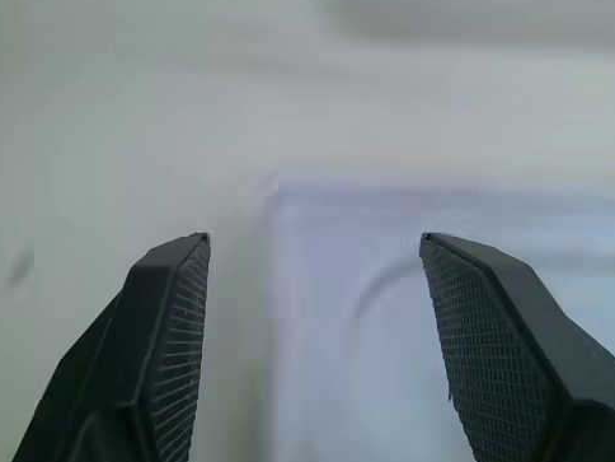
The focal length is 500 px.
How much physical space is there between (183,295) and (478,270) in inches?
1.76

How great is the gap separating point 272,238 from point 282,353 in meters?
0.035

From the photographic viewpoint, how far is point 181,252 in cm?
8.2

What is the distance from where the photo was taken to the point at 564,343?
65 mm

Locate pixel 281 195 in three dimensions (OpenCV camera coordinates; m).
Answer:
(-0.008, -0.011, 0.159)

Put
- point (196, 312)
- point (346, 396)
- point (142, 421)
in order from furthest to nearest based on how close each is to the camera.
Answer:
point (346, 396) → point (196, 312) → point (142, 421)

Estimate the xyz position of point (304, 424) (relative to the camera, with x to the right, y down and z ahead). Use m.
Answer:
(-0.001, 0.046, 0.121)

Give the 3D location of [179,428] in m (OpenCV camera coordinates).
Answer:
(-0.018, 0.028, 0.071)

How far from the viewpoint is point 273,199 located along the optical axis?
0.517ft

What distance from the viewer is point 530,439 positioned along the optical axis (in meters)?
0.064

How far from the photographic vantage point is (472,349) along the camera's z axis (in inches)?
3.15

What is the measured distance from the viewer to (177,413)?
0.226 ft

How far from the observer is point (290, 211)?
6.15 inches

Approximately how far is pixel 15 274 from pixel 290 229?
0.263 feet

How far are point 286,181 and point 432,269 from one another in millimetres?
74

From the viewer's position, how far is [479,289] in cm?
7.7

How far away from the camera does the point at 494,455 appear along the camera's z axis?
0.073 metres

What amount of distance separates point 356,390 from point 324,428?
0.013m

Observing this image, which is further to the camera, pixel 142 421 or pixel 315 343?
pixel 315 343

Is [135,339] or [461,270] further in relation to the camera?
[461,270]

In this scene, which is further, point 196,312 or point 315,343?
point 315,343

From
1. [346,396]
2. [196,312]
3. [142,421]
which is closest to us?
[142,421]

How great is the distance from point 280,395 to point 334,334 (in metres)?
0.023
